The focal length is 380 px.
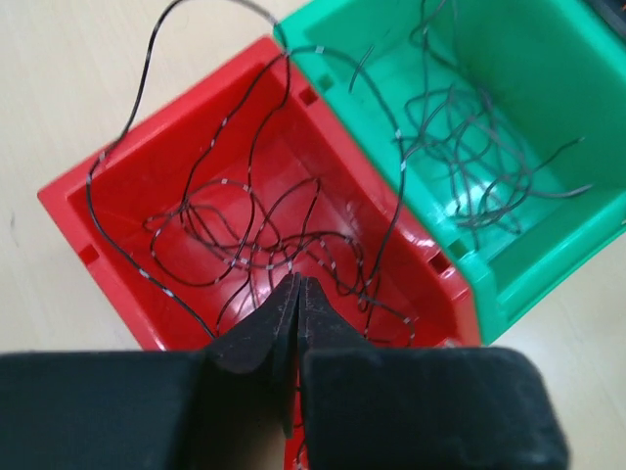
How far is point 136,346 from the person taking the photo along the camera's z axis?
0.738 ft

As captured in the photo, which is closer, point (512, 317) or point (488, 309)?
point (488, 309)

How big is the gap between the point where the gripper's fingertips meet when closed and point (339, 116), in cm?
7.1

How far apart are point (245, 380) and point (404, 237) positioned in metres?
0.124

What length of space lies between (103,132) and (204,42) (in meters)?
0.086

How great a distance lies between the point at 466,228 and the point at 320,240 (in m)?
0.088

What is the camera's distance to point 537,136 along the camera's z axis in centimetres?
22.2

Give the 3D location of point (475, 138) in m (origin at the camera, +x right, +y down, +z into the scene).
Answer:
(0.099, -0.063, 0.236)

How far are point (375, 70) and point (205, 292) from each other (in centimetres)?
17.1

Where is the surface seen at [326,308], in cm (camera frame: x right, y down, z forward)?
(0.3, 1.9, 10.5)

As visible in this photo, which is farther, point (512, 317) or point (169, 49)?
point (169, 49)

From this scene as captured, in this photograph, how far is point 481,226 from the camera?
22.8 centimetres

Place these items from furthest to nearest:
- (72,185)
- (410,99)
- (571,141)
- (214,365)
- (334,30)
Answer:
(410,99) > (571,141) > (334,30) > (72,185) > (214,365)

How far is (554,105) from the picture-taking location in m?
0.199

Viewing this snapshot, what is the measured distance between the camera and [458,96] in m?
0.237

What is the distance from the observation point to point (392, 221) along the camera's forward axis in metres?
0.156

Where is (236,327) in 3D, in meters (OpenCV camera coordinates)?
(-0.019, 0.021, 0.093)

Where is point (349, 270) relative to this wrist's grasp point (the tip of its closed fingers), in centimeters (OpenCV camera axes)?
(2.6, 0.1, 7.6)

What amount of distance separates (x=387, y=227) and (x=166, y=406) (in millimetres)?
139

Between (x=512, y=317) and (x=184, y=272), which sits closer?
(x=512, y=317)

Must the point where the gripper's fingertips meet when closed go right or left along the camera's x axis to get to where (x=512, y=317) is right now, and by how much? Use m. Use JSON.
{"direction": "right", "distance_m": 0.104}

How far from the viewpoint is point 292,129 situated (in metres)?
0.199

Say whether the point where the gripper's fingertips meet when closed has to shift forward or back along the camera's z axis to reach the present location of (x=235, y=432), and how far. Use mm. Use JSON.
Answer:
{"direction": "back", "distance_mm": 101}

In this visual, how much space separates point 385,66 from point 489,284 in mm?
153

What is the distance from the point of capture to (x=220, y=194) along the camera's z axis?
9.02 inches

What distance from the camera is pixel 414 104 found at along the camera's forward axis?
23.7cm

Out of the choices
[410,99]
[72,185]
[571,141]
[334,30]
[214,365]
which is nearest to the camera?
[214,365]
